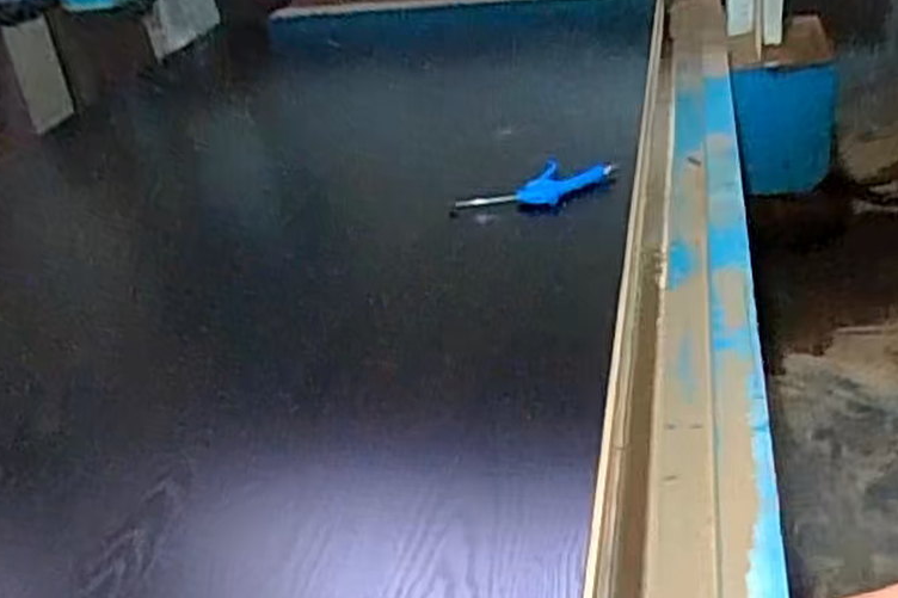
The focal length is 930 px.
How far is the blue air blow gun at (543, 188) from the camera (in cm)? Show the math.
Opposite edges: (451, 212), (615, 167)
Physical size ≈ 24.8 cm
Apparent size = √((615 - 451)² + (212 - 167)²) = 170 px
Depth = focal length × physical size / apparent size = 930 × 24.8 / 170 = 135.7 cm
